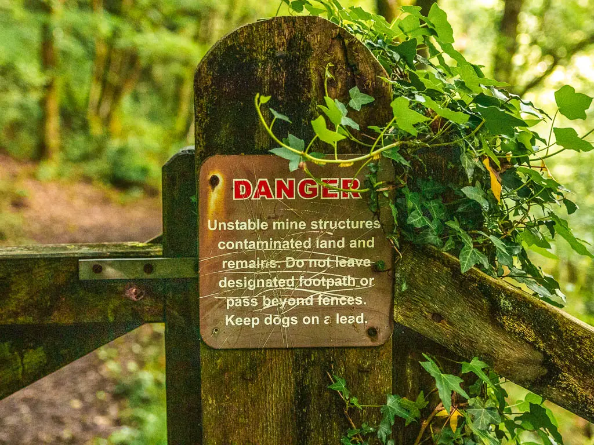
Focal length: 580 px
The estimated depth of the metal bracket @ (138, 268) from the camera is 0.615 m.
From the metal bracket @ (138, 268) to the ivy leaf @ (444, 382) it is 0.332 m.
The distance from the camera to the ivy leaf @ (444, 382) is 0.566 m.
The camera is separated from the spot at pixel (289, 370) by 0.620 m.
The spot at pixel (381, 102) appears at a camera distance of 0.602 m.
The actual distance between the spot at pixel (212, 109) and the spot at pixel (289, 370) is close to 0.285 m.
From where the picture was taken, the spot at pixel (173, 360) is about 0.675 m away.
